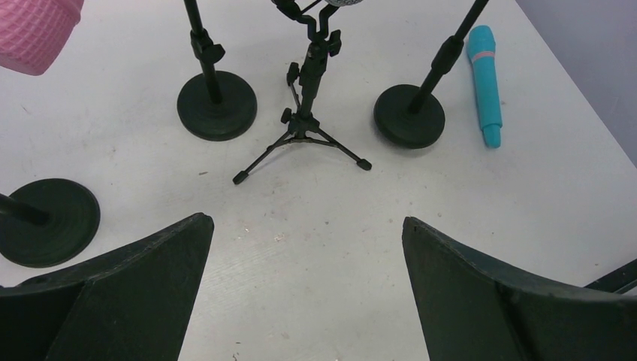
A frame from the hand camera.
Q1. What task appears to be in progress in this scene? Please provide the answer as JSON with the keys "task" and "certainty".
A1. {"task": "possibly handling or arranging microphones and stands on a table", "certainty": "low"}

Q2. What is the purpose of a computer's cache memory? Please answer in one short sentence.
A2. It stores frequently used data so that the processor can access it quickly.

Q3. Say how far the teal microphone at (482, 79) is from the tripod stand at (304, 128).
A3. roughly 0.343 m

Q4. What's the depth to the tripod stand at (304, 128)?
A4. roughly 0.437 m

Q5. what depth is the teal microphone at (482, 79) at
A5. roughly 0.558 m

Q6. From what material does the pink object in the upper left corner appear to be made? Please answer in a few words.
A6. Textured plastic or silicone, apparently

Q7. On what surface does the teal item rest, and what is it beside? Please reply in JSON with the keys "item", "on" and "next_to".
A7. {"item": "teal item", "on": "white tabletop", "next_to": "black stand with a round base"}

